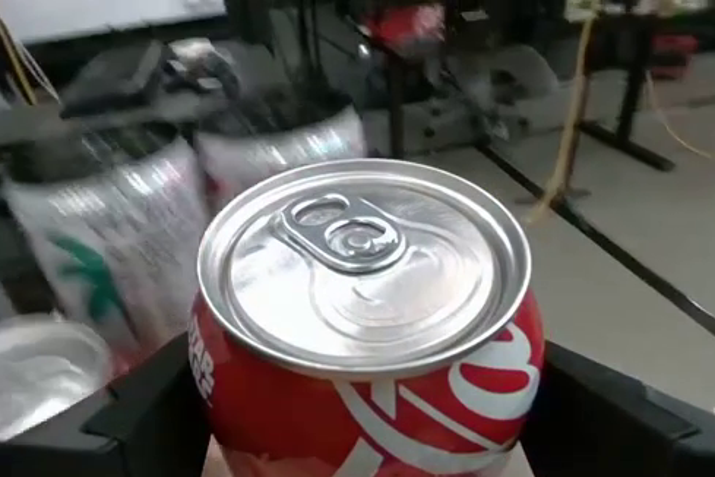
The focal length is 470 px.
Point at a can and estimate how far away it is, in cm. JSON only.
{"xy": [366, 334], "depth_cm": 7.4}
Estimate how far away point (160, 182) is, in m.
0.134
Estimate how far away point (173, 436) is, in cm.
7.6
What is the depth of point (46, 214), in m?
0.128
